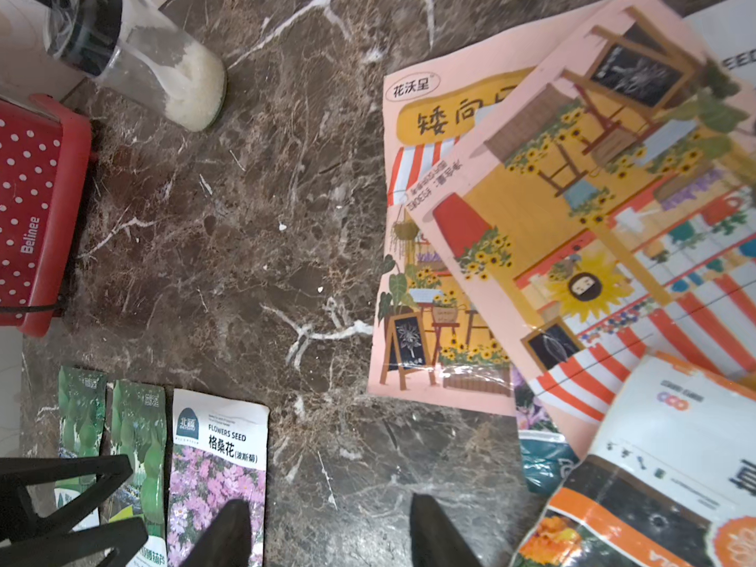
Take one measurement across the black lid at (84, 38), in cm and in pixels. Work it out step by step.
True size ~ 4.5 cm
Edges: (48, 38), (118, 38)
Size in the image = 118 - 48 = 70 px
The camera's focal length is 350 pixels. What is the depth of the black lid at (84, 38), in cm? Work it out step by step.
Distance from the camera = focal length * true size / size in the image = 350 * 4.5 / 70 = 22.5 cm
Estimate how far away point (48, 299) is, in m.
0.458
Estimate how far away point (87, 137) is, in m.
0.417
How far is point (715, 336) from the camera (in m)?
0.126
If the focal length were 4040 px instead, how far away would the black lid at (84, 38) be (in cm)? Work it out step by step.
Distance from the camera = focal length * true size / size in the image = 4040 * 4.5 / 70 = 259.7 cm
